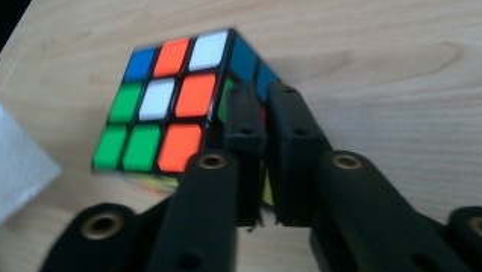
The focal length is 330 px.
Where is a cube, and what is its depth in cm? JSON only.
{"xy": [165, 119], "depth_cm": 11.2}
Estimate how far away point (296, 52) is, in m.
0.17
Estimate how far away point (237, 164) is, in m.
0.07
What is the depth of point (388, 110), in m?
0.13
